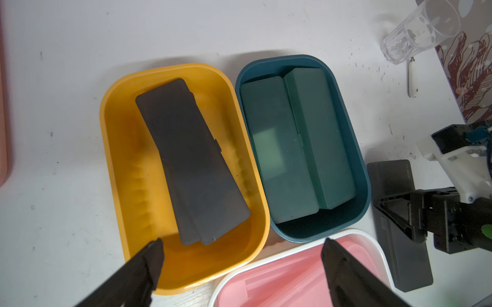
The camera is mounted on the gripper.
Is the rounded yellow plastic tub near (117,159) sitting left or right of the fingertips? left
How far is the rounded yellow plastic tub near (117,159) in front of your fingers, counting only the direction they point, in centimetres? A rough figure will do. 11
